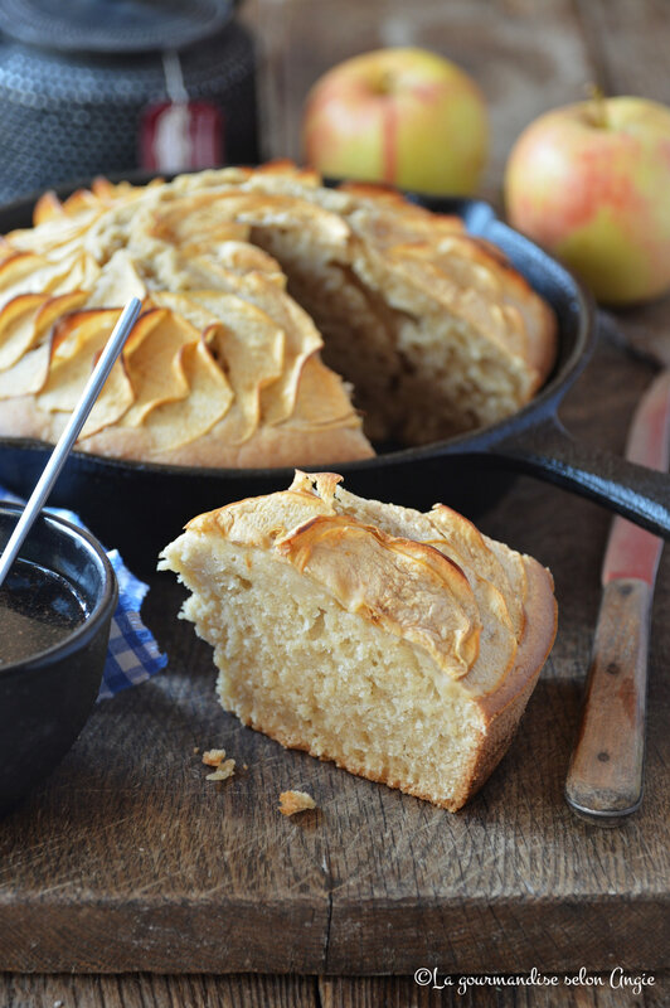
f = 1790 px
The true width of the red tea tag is 0.027 metres.
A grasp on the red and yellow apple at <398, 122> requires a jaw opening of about 0.076 metres.
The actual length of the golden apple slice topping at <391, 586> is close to 0.053 metres.
